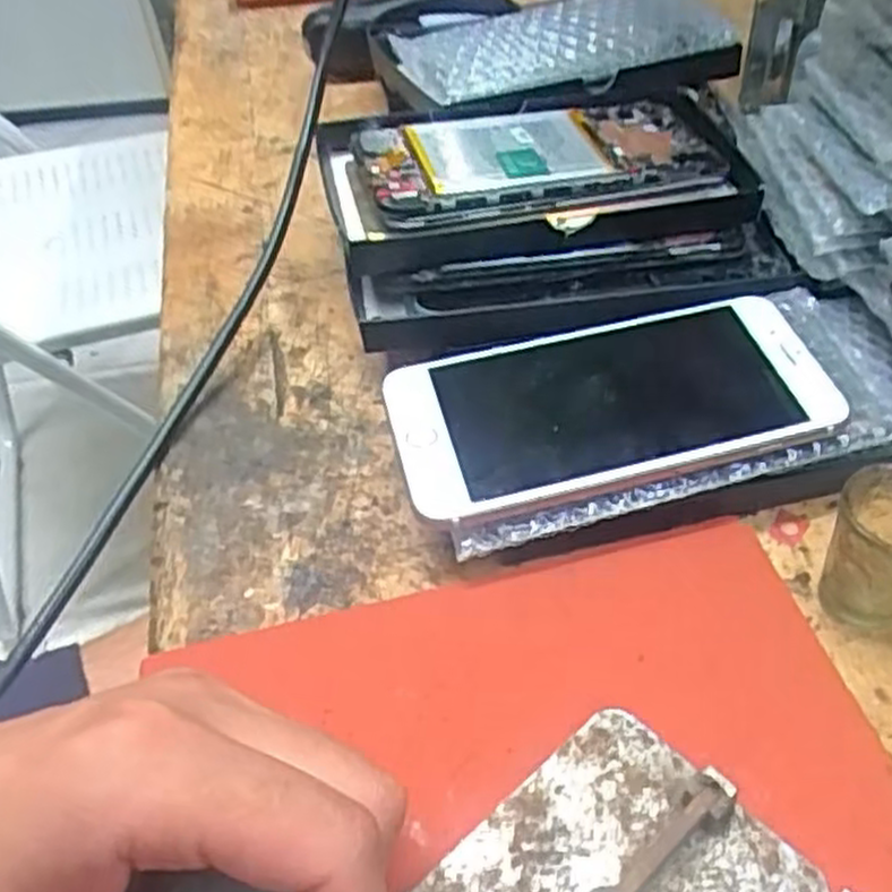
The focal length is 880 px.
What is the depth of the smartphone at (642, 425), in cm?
31.2
